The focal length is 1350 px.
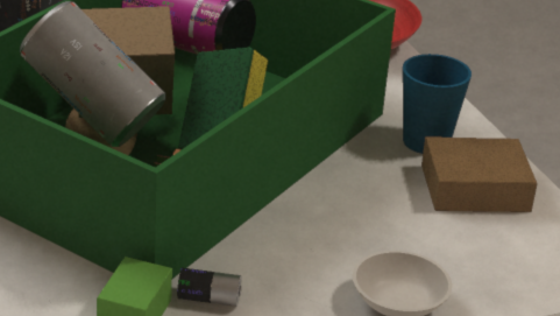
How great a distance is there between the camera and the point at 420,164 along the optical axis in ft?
4.324

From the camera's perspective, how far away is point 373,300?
43.11 inches

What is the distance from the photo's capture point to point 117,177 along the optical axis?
108.6cm

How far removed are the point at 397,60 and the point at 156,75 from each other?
1.164ft

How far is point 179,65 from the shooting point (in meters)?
1.449

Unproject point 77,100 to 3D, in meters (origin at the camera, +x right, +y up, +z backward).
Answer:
(-0.174, 0.049, -1.153)

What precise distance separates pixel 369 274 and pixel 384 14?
0.974ft

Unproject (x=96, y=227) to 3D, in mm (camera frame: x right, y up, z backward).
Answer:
(-155, -59, -1128)

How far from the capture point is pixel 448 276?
1.129m

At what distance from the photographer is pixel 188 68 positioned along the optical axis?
4.744 ft

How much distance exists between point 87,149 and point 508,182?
0.394 meters

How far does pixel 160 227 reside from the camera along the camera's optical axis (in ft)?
3.579

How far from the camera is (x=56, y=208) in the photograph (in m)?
1.147

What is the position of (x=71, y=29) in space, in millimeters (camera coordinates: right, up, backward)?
(-178, 110, -1147)

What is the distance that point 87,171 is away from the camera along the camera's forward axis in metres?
1.103
